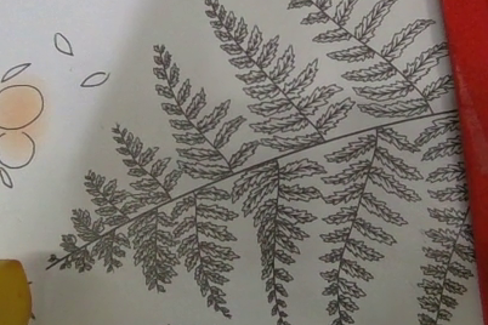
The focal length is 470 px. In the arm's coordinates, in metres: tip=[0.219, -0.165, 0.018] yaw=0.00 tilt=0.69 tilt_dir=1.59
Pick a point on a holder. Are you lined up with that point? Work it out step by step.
Holder: at (475, 118)
Where the gripper would land if lowered vertically: (263, 275)
Error right in the image ≈ 0.046 m
Error up in the image ≈ 0.032 m
Image right, in the arm's axes = (cos(yaw), sin(yaw)) = (cos(0.00), sin(0.00)) = (1.000, 0.000)
Image up, in the arm's axes = (-sin(yaw), cos(yaw)) = (0.000, 1.000)
Move = error right * image right + error up * image up = 0.046 * (1.000, 0.000) + 0.032 * (0.000, 1.000) = (0.046, 0.032) m
Target = tip + move = (0.219, -0.165) + (0.046, 0.032) = (0.265, -0.133) m
Distance to move = sqrt(0.046^2 + 0.032^2) = 0.056 m
Lined up (within 0.02 m)? 0.056 >= 0.02, so no
